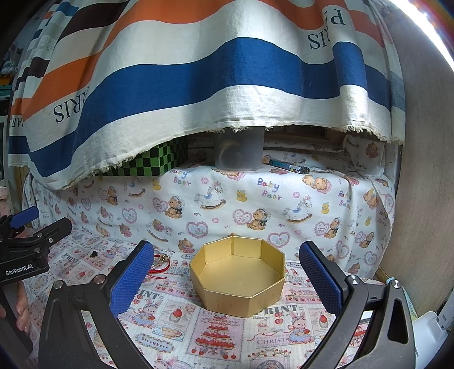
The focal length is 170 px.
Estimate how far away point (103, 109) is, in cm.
15.2
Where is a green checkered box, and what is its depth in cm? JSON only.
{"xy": [153, 165], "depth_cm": 22.9}
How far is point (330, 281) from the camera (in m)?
0.06
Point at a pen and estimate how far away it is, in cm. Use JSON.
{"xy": [288, 166], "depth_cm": 26.6}
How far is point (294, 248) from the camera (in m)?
0.27
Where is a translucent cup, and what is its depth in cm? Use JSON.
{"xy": [238, 153], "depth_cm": 25.3}
